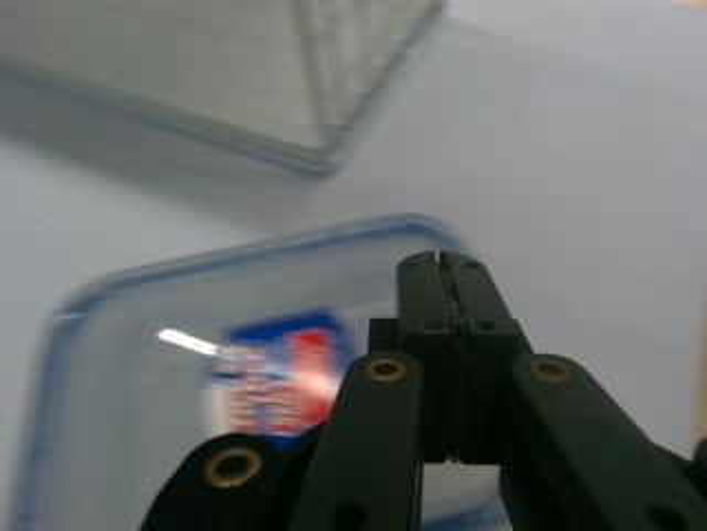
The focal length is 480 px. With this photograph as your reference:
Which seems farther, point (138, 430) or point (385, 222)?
point (385, 222)

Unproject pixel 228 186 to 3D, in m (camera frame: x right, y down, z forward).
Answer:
(-0.060, -0.038, 0.239)

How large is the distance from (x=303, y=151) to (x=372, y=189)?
1.52 inches

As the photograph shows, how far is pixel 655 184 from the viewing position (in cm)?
21.3

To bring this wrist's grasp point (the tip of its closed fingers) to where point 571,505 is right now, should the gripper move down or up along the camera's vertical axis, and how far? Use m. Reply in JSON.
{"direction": "down", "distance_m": 0.020}

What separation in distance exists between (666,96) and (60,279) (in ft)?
1.024

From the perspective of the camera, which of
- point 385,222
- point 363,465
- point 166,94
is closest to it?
point 363,465

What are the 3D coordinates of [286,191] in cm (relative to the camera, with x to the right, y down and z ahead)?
(-3.2, -3.5, 23.4)

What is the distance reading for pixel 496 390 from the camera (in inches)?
2.99

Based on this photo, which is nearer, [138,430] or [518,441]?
[518,441]

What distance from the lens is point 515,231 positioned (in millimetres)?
208

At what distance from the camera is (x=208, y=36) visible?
292 millimetres

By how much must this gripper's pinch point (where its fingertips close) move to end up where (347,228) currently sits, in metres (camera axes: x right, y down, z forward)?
(-0.021, -0.023, 0.107)

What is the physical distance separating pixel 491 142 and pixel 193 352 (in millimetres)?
169

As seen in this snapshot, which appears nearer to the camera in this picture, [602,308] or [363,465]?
[363,465]

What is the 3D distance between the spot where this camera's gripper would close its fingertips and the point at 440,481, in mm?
84

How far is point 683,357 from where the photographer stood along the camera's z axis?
6.70 inches

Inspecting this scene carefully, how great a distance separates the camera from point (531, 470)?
64 millimetres

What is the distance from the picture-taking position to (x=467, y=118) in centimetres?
24.9

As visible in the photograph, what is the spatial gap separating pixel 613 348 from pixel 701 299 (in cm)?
4.6

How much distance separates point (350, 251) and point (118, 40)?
0.204 metres

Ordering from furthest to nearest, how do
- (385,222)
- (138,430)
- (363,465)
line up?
(385,222)
(138,430)
(363,465)

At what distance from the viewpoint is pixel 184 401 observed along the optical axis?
0.184 metres

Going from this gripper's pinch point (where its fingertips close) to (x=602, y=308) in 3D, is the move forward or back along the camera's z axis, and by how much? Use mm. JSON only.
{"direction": "forward", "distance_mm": 73}

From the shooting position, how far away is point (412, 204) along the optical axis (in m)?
0.222

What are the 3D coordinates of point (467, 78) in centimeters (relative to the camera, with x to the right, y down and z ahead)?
(6.4, -10.5, 26.5)
